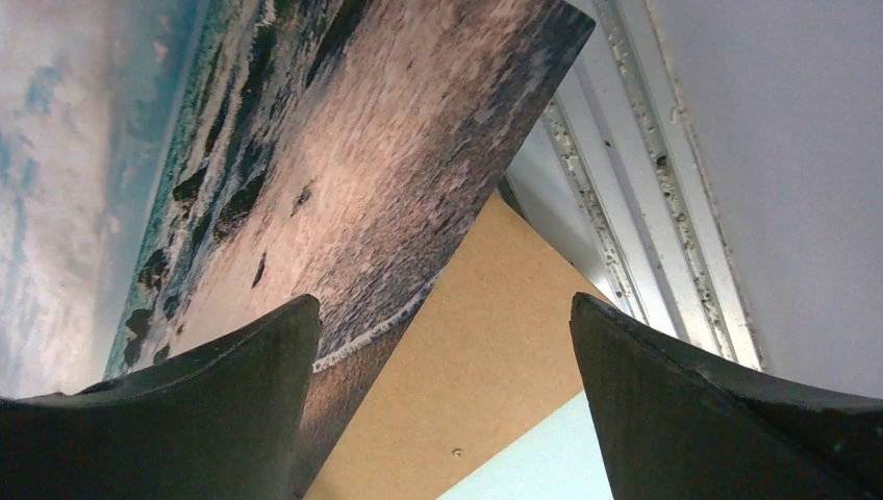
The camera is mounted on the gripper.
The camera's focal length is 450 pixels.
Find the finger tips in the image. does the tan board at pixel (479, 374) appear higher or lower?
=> lower
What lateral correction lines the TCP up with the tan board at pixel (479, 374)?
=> right: 1.5 centimeters
